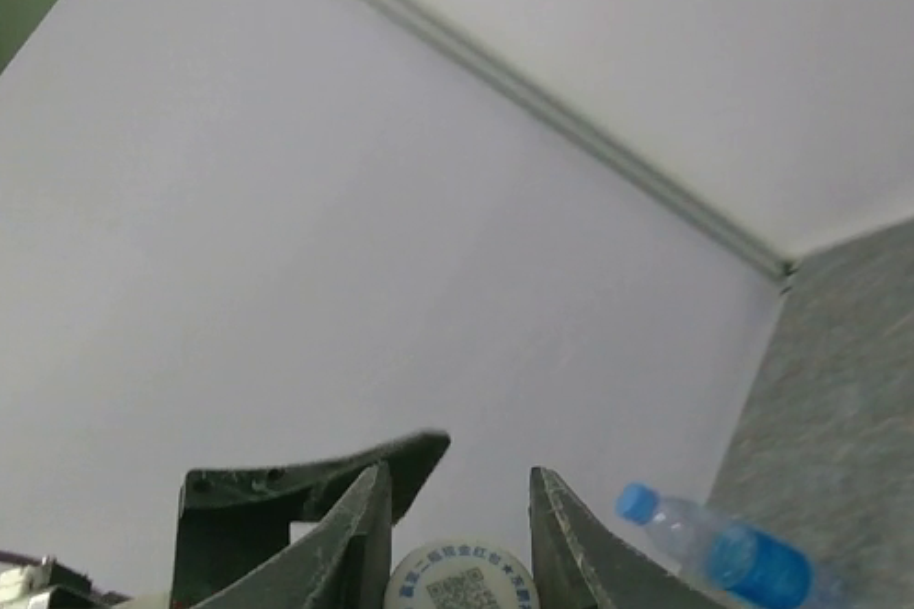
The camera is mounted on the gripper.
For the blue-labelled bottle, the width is six centimetres.
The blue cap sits fifty-nine centimetres from the camera.
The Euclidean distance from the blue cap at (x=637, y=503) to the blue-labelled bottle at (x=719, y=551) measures eight centimetres.
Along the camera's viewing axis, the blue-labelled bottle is sixty centimetres out.
